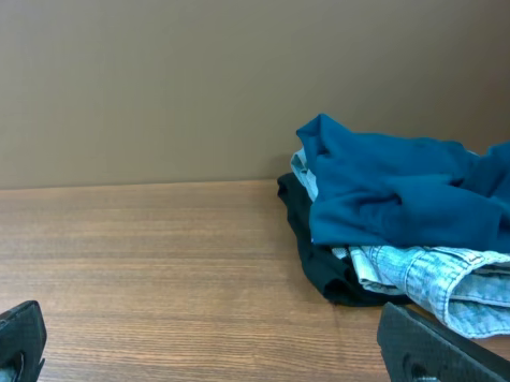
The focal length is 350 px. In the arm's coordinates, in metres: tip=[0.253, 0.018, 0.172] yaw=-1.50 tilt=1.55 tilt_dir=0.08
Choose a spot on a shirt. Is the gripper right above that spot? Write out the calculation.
Shirt: at (416, 199)
Going straight down, the gripper lands: below the image
Error right in the image ≈ 0.161 m
Error up in the image ≈ 0.198 m
Image right, in the arm's axes = (cos(yaw), sin(yaw)) = (cos(-1.50), sin(-1.50)) = (0.071, -0.997)
Image up, in the arm's axes = (-sin(yaw), cos(yaw)) = (0.997, 0.071)
Move = error right × image right + error up × image up = 0.161 × (0.071, -0.997) + 0.198 × (0.997, 0.071) = (0.209, -0.146) m
Goal = tip + move = (0.253, 0.018) + (0.209, -0.146) = (0.462, -0.128) m
Distance to move = √(0.209² + (-0.146)²) = 0.255 m
Lined up (within 0.02 m)? 0.255 ≥ 0.02, so no
